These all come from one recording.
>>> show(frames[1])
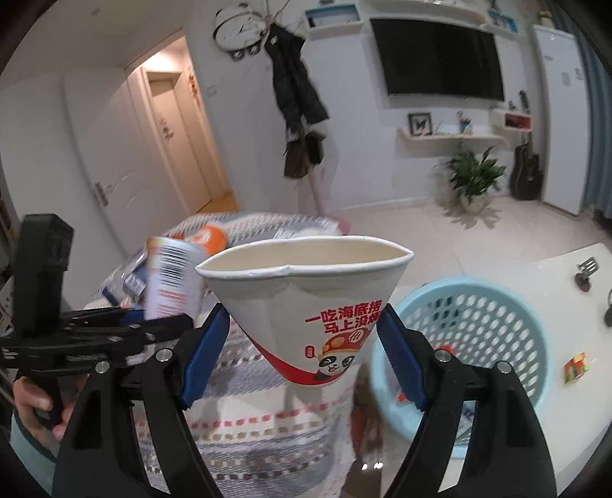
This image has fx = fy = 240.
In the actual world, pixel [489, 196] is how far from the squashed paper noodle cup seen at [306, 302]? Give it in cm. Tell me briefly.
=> Straight line: 235.4 cm.
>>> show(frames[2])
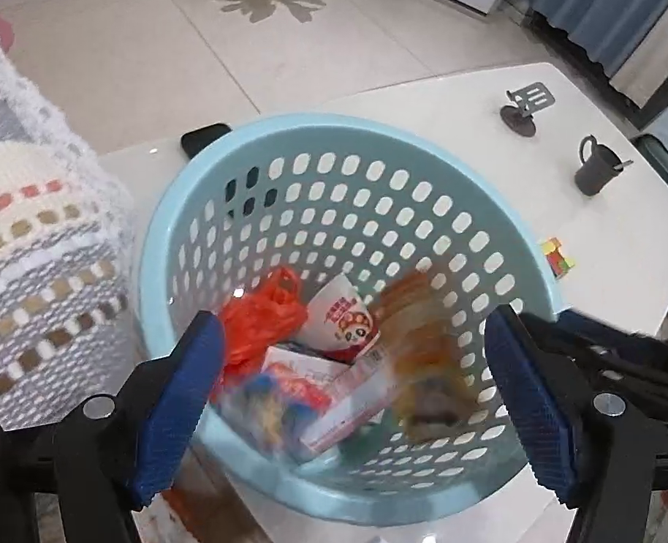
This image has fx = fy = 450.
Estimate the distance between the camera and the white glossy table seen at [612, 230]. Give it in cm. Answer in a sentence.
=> The depth is 79.4 cm.
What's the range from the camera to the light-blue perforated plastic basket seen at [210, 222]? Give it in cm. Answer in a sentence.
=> I'd say 29.7 cm.
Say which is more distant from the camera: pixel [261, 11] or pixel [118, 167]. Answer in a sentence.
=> It would be pixel [261, 11].
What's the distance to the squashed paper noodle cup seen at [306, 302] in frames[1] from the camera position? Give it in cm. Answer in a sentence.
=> Its depth is about 8.9 cm.
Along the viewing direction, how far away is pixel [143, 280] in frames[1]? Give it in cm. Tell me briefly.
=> About 32.0 cm.
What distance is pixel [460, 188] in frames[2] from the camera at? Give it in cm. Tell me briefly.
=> Looks like 33.8 cm.
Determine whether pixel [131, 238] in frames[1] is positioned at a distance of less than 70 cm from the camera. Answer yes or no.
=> no
